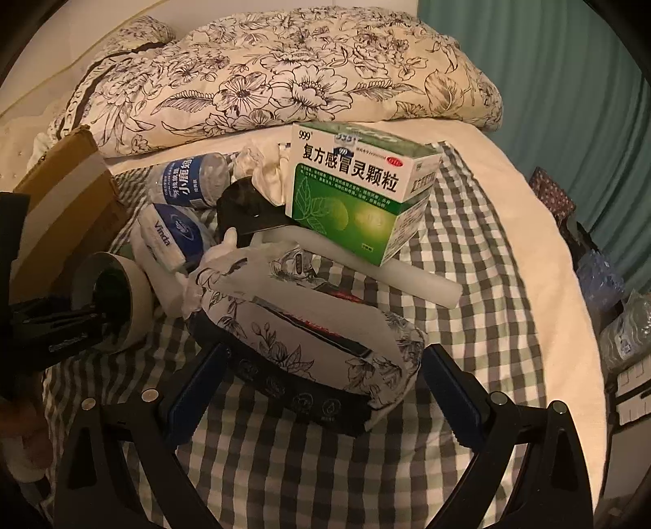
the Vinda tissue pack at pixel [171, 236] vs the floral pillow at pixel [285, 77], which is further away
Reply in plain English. Of the Vinda tissue pack at pixel [171, 236] and the floral pillow at pixel [285, 77], the one with the larger depth is the floral pillow.
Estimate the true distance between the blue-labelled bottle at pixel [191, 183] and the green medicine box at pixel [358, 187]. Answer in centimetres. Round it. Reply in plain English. Going straight from the blue-labelled bottle at pixel [191, 183] to the green medicine box at pixel [358, 187] covers 18 cm.
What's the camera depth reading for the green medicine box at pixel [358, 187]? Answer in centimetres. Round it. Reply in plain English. From where the picture was taken, the green medicine box at pixel [358, 187] is about 15 cm away.
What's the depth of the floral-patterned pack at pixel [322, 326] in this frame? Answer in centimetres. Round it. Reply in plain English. Seen from the camera, the floral-patterned pack at pixel [322, 326] lies at a depth of 11 cm.
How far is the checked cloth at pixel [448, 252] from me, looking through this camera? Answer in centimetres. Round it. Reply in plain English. The camera depth at the checked cloth at pixel [448, 252] is 20 cm.
